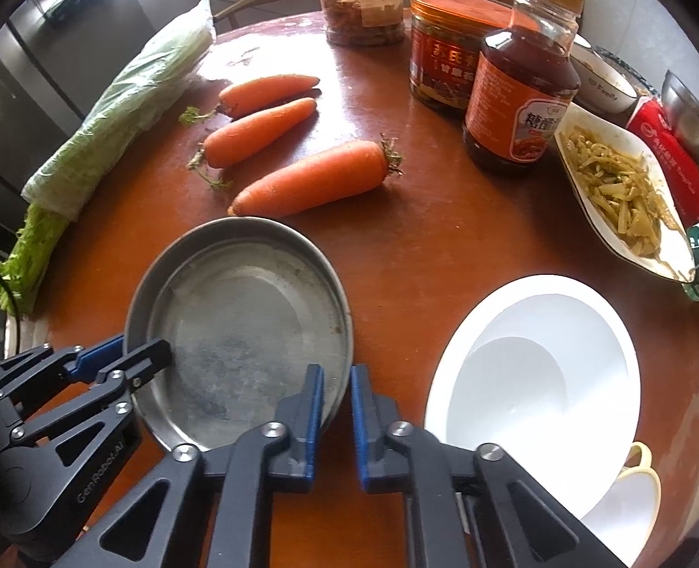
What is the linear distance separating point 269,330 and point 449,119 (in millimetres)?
210

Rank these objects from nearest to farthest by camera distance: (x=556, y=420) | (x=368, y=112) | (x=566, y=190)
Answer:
(x=556, y=420)
(x=566, y=190)
(x=368, y=112)

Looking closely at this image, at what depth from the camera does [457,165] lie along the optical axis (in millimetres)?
183

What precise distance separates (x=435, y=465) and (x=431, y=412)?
1.02 inches

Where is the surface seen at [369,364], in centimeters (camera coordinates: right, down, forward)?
(1.0, 4.1, 14.5)

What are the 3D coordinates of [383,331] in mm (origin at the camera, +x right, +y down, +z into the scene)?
(18, 25, 150)

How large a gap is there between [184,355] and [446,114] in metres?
0.26

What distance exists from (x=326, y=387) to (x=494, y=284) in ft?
0.36

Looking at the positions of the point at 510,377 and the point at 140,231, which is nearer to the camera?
the point at 510,377

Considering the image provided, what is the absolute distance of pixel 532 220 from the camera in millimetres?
165

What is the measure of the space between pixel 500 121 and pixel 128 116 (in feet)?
1.06

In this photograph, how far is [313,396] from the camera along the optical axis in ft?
0.32

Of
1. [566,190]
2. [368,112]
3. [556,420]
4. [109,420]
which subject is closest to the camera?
[109,420]

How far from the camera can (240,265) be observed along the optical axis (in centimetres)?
16.2

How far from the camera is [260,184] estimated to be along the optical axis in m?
0.15

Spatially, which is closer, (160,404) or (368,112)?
(160,404)

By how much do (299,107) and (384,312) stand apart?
0.17m

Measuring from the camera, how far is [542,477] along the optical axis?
0.10 m

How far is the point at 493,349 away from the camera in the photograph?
0.13 m

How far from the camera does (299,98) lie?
0.22 m

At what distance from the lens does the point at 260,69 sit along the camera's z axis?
0.841 ft

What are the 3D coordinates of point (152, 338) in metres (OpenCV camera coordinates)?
(-0.122, 0.033, 0.148)

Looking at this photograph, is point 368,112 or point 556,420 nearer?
point 556,420
